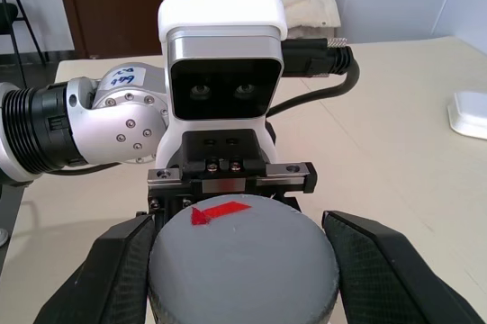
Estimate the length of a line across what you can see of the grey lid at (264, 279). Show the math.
Real span: about 4.6 cm
Edges: (150, 279), (338, 279)
Apparent span = 338 - 150 = 188 px
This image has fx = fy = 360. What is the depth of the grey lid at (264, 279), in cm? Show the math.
Depth = focal length * real span / apparent span = 360 * 4.6 / 188 = 8.8 cm
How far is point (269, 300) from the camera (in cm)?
8.1
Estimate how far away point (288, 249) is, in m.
0.092
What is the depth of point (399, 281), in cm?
6.4
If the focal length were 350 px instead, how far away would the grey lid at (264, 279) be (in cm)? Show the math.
Depth = focal length * real span / apparent span = 350 * 4.6 / 188 = 8.6 cm
